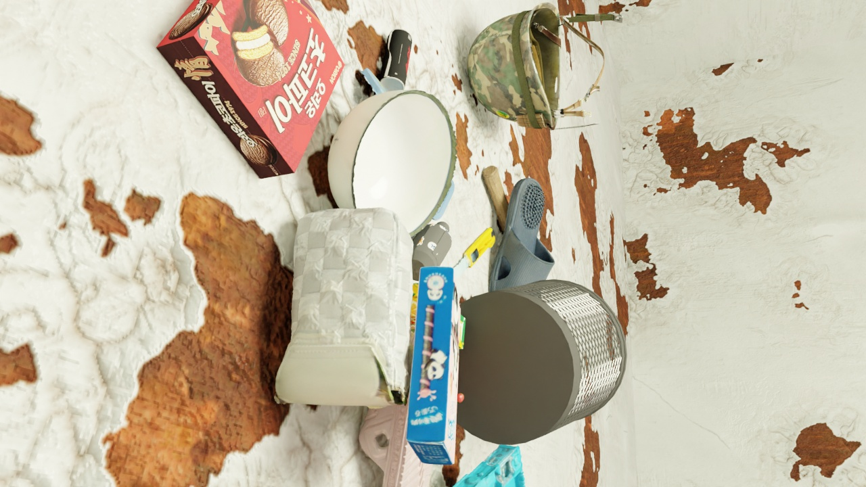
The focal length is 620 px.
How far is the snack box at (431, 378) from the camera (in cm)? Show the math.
Edges: (439, 266), (429, 464)
Actual span ≈ 17.4 cm
Apparent span = sqrt((439 - 429)^2 + (464 - 266)^2) = 198 px
Depth = focal length * actual span / apparent span = 620 * 17.4 / 198 = 54.5 cm
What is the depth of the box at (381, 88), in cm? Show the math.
Edges: (368, 68), (441, 218)
Actual span ≈ 20.4 cm
Apparent span = sqrt((441 - 368)^2 + (218 - 68)^2) = 167 px
Depth = focal length * actual span / apparent span = 620 * 20.4 / 167 = 75.7 cm
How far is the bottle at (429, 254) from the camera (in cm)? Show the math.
Edges: (446, 223), (414, 279)
Actual span ≈ 8.2 cm
Apparent span = sqrt((446 - 414)^2 + (279 - 223)^2) = 64 px
Depth = focal length * actual span / apparent span = 620 * 8.2 / 64 = 79.4 cm
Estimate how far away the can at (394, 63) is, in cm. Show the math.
Edges: (401, 29), (390, 91)
Actual span ≈ 7.7 cm
Apparent span = sqrt((401 - 390)^2 + (91 - 29)^2) = 63 px
Depth = focal length * actual span / apparent span = 620 * 7.7 / 63 = 75.8 cm
